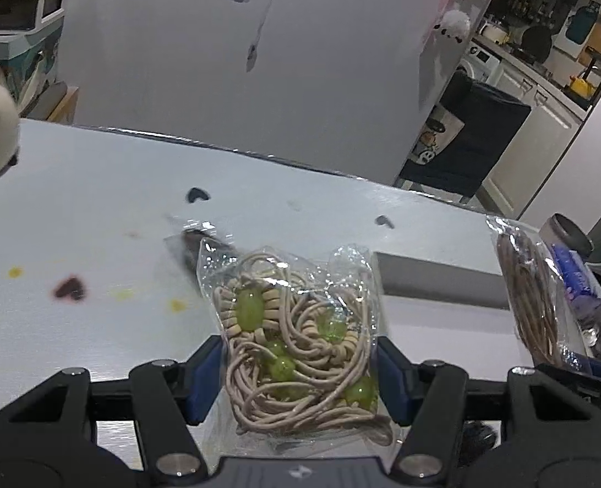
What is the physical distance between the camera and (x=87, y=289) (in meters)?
0.341

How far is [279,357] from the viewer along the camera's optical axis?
148mm

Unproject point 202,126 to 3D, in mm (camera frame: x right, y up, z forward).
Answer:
(-298, 357, 1188)

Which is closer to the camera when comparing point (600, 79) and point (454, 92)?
point (454, 92)

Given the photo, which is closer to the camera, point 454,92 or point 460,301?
point 460,301

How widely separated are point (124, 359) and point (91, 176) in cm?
24.9

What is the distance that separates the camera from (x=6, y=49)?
0.647m

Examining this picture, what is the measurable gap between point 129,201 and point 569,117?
2226 millimetres

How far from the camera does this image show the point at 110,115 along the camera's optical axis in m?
1.116

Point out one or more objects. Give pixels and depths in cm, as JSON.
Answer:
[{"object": "white table", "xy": [25, 316], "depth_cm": 29.6}]

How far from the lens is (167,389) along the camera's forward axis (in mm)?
87

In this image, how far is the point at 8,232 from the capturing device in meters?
0.347

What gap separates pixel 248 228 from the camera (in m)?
0.475

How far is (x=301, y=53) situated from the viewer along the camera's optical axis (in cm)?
107.3

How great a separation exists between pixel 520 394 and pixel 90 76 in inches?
50.01

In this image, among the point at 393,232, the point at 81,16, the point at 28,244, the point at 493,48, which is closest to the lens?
the point at 28,244

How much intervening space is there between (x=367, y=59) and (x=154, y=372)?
1179 mm

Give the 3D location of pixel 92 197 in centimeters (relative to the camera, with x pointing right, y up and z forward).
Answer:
(-23.7, 5.3, 42.4)
